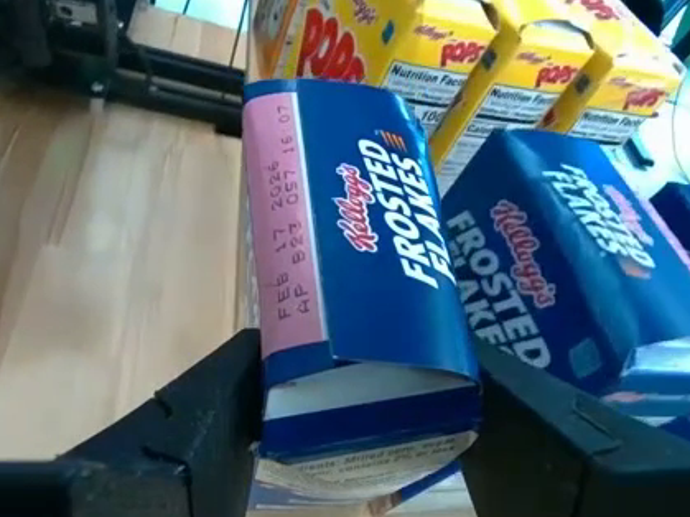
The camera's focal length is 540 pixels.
- the spot at pixel (356, 282) depth value: 86 mm
- which nearer the spot at pixel (150, 364) or the spot at pixel (195, 33): the spot at pixel (150, 364)
- lens-to-spot at pixel (458, 221) distance: 159 mm
- the spot at pixel (336, 371) distance from lens: 80 mm
- true distance the spot at pixel (389, 277) to the spot at pixel (336, 371): 18 mm
